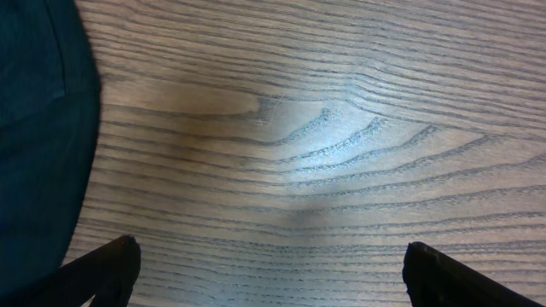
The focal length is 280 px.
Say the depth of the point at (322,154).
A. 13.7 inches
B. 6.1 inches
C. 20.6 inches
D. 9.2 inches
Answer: B.
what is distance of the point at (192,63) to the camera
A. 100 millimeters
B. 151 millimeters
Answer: B.
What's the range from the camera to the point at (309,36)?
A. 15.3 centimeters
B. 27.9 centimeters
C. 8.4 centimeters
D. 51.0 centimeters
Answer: A.
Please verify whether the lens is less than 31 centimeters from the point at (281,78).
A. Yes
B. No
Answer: A.
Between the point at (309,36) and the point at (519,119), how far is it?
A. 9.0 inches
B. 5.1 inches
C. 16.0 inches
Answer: B.
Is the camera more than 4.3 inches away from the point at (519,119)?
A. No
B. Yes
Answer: B.
